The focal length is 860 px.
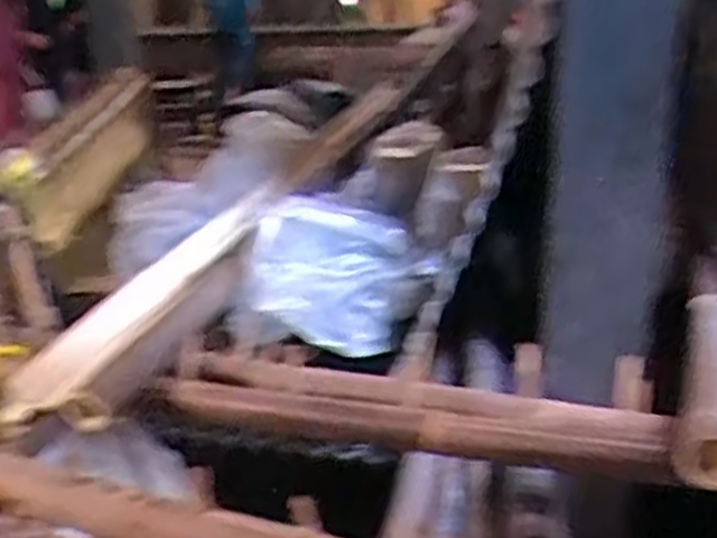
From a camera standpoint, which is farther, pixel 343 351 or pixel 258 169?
pixel 258 169

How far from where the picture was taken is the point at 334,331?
5.172 ft

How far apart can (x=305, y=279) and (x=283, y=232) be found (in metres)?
0.102

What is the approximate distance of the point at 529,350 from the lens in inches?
50.39

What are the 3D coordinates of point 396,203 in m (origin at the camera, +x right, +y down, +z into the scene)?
(0.078, -0.136, 1.779)

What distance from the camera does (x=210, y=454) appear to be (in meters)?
2.025

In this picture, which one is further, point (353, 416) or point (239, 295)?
point (239, 295)

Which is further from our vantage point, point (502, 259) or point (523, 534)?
point (502, 259)

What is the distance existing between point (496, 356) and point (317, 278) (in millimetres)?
434

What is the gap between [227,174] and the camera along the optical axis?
1.989m

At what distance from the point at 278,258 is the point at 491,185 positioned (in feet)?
1.303

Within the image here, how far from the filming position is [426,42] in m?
2.148

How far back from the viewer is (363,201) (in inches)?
71.11

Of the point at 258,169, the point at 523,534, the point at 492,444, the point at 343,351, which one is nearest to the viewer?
the point at 492,444

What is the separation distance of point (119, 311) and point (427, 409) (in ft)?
2.385

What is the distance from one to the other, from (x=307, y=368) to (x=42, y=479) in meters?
0.438

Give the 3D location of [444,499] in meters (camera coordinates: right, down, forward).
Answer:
(0.163, 0.437, 1.632)

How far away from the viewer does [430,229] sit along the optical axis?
5.077 ft

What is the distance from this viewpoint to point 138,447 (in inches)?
77.40

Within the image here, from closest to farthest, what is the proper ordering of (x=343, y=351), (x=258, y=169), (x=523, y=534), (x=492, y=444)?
(x=492, y=444) → (x=523, y=534) → (x=343, y=351) → (x=258, y=169)

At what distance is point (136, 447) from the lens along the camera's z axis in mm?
1964

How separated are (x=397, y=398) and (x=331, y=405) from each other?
3.71 inches

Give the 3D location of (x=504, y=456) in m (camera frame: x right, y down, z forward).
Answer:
(0.200, 0.256, 1.177)
